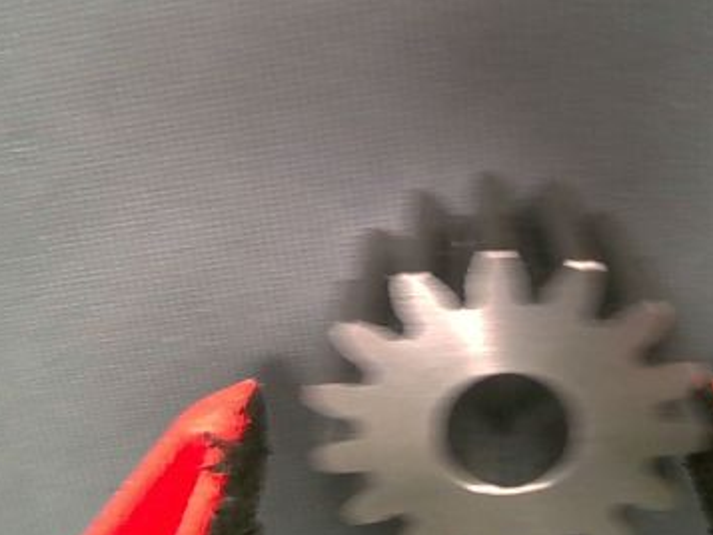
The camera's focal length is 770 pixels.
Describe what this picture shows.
A silver toothed gear lies on a plain grey surface, with a red and black gripper finger at the lower left and part of another at the right edge.
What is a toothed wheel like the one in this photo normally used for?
Passing rotation between machine parts
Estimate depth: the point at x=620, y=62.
87 mm
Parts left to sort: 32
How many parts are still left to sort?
32 parts
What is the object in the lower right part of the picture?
It is a metal gear with a round hole in its middle.
